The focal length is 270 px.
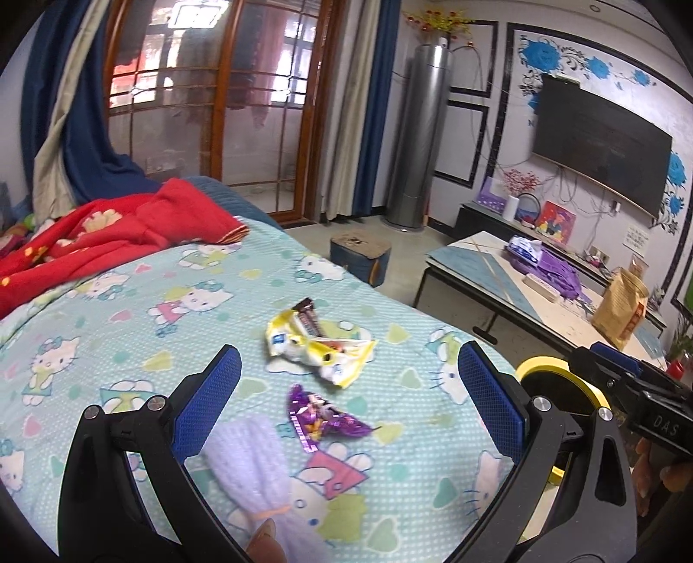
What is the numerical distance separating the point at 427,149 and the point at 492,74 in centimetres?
103.3

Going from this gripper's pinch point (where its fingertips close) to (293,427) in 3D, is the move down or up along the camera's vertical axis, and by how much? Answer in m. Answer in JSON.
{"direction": "down", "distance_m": 0.099}

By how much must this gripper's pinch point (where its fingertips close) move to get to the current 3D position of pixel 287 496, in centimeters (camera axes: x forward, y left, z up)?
(1.4, 4.3, -13.0)

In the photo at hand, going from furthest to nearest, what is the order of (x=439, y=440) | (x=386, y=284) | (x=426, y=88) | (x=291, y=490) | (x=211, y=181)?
(x=426, y=88) → (x=386, y=284) → (x=211, y=181) → (x=439, y=440) → (x=291, y=490)

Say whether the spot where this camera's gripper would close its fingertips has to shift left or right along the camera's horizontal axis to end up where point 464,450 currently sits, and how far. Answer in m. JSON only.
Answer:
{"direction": "right", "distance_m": 0.109}

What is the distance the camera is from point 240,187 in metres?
1.804

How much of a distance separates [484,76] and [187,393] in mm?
2765

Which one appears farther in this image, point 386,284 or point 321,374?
point 386,284

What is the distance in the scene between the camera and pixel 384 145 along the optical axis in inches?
89.37

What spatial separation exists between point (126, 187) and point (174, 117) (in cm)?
64.9

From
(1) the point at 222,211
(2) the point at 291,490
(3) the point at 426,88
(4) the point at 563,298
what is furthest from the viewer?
(3) the point at 426,88

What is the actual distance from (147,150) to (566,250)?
9.592ft

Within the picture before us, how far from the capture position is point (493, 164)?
1.946 m

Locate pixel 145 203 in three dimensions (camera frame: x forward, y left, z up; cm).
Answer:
(42.1, 41.4, 14.9)

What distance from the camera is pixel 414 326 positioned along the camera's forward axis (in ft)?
1.164

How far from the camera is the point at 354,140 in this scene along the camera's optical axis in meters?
1.870

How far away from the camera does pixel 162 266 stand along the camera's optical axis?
0.381 metres

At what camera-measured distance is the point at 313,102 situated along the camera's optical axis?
178.9 cm

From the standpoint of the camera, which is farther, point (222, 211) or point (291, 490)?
point (222, 211)

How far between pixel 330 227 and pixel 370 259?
96.8 centimetres

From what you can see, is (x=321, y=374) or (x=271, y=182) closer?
(x=321, y=374)

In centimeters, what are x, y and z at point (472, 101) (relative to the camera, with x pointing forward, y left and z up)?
(185.0, -114.7, 157.9)

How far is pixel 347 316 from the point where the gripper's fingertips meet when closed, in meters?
0.227

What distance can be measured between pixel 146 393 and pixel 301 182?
6.966ft

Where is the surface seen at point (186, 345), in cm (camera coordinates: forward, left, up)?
(25.7, 18.2, -7.9)

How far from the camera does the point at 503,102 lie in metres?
1.661

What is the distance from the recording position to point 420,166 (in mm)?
2148
